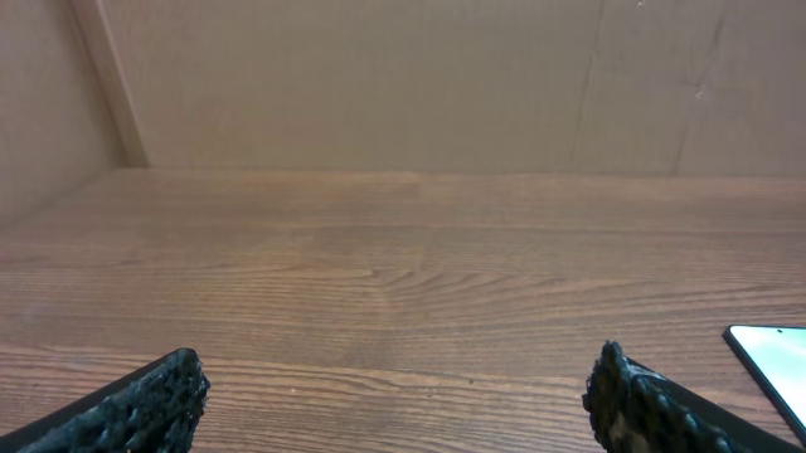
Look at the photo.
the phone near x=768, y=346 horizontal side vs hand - right
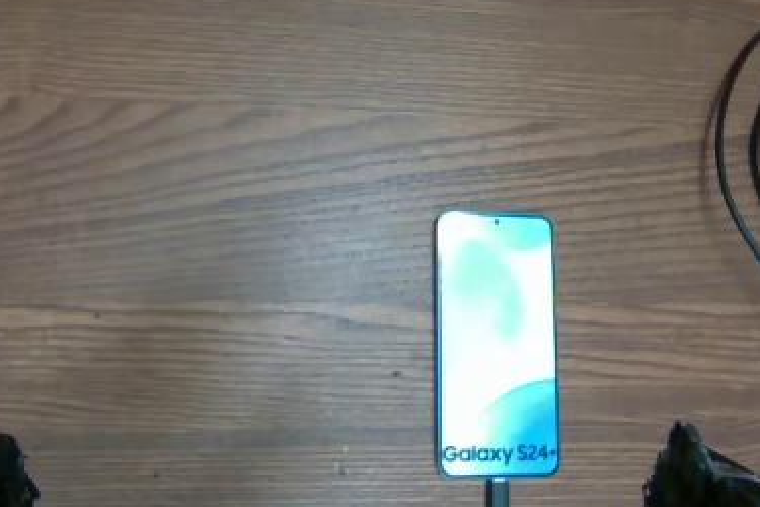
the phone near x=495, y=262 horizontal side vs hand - right
